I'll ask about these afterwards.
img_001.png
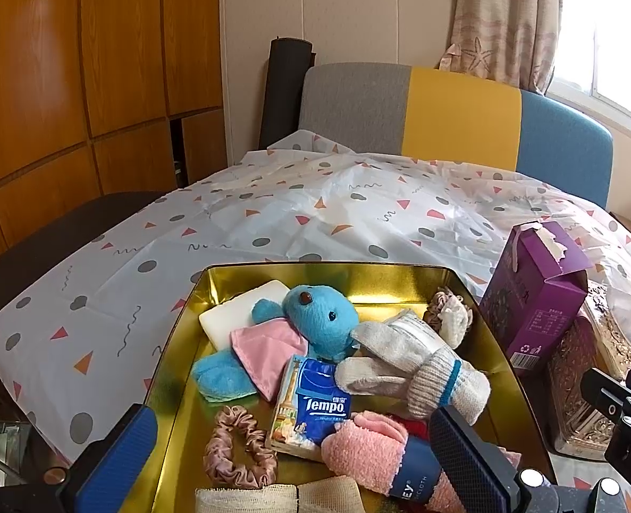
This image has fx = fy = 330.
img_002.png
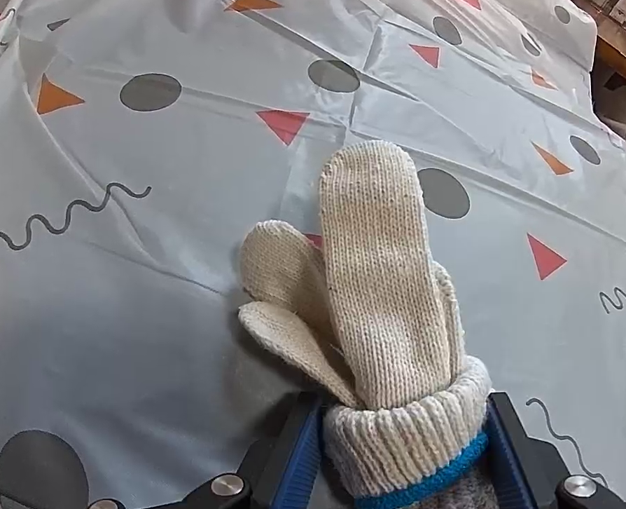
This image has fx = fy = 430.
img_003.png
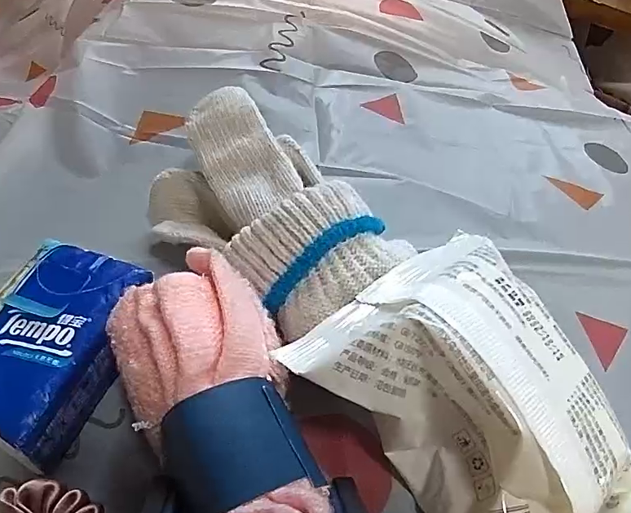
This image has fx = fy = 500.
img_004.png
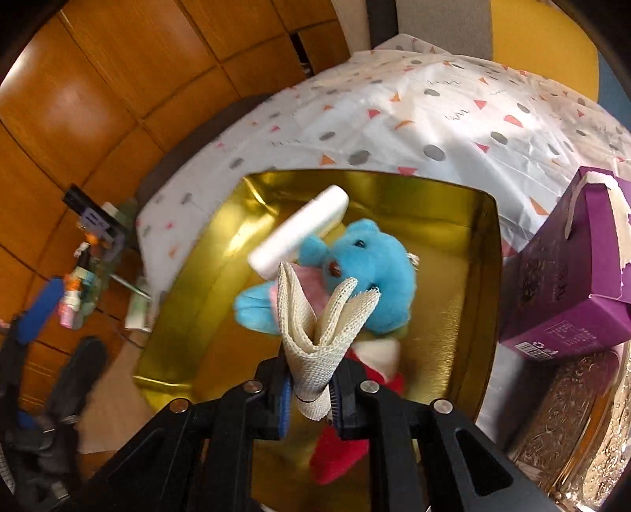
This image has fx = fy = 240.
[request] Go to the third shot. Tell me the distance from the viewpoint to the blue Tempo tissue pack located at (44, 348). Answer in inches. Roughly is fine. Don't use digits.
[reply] Five inches
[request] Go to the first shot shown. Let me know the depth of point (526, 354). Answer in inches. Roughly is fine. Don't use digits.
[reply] Ten inches
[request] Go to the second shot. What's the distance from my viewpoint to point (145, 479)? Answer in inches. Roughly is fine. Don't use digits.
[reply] Four inches
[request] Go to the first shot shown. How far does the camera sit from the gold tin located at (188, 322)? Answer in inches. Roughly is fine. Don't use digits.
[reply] Eleven inches
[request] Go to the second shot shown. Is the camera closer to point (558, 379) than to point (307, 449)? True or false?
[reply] False
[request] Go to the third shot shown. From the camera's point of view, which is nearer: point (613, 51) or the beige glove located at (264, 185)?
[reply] The beige glove located at (264, 185)
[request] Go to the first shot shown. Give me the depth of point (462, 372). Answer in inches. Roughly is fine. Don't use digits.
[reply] Eight inches
